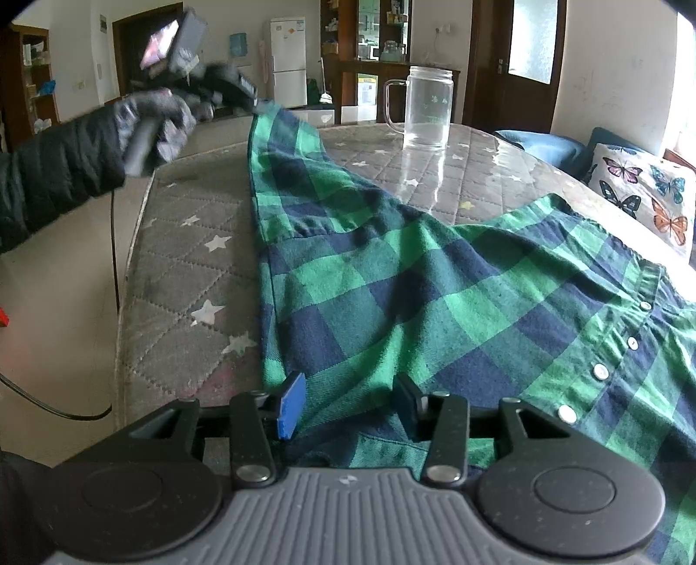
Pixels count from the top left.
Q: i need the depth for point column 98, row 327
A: About 113.2 cm
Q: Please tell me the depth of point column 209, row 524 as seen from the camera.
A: About 4.3 cm
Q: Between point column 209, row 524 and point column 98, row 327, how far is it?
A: About 154.6 cm
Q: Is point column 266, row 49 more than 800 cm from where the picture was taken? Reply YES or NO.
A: NO
